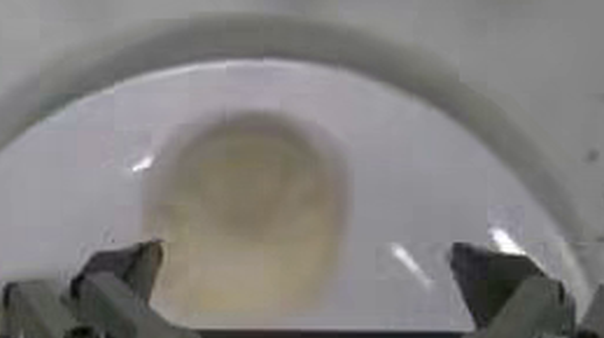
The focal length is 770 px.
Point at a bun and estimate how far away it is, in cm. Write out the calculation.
Pixel: (246, 203)
Edges: (143, 223), (343, 211)
Span in pixels = sqrt((343 - 143)^2 + (223 - 211)^2) = 200 px
Real span: about 8.6 cm
Distance = focal length * real span / span in pixels = 770 * 8.6 / 200 = 33.1 cm
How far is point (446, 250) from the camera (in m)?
0.334
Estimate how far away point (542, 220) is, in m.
0.332
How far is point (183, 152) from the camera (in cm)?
32.3
